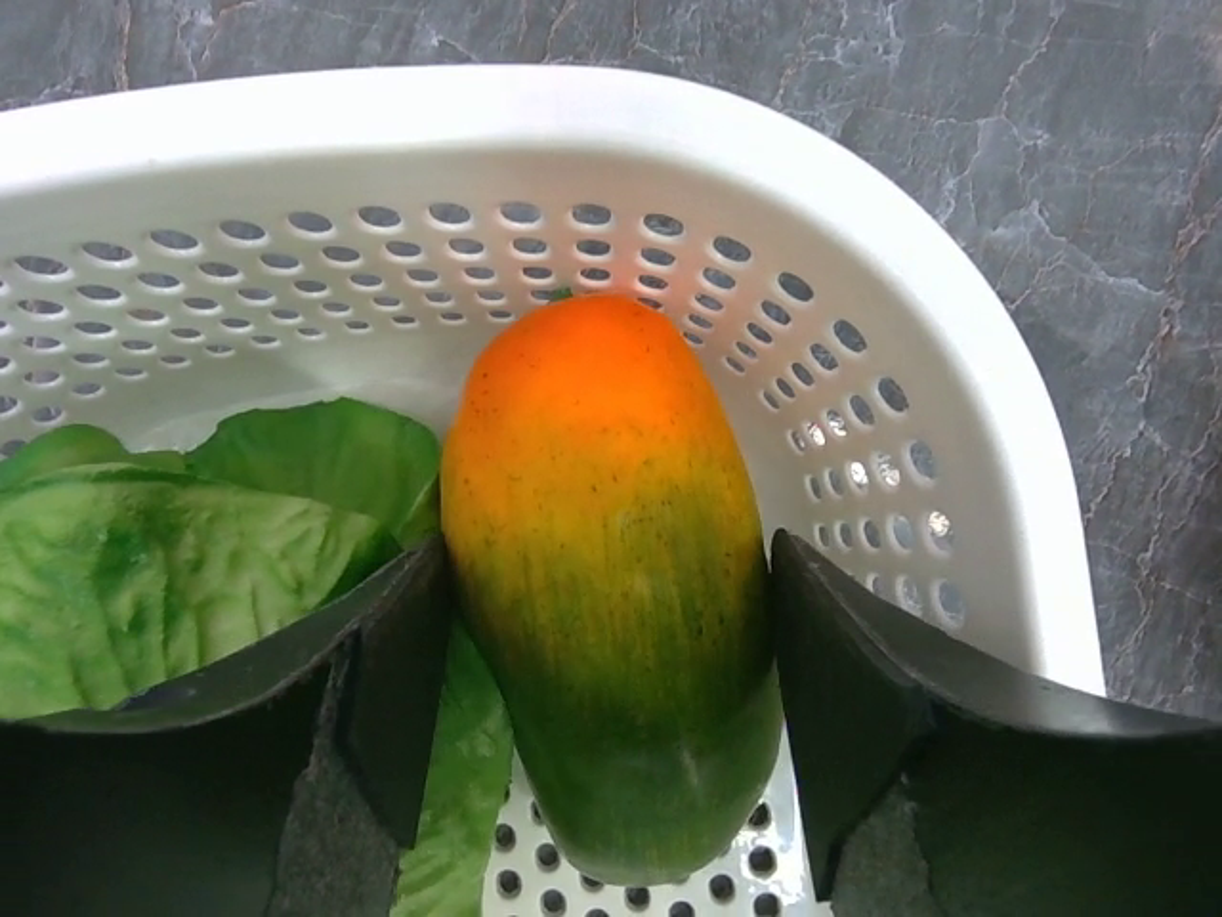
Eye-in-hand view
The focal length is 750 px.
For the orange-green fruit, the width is 50 mm.
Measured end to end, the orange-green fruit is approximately 103 mm.
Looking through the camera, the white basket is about 127 mm away.
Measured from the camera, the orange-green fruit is 115 mm away.
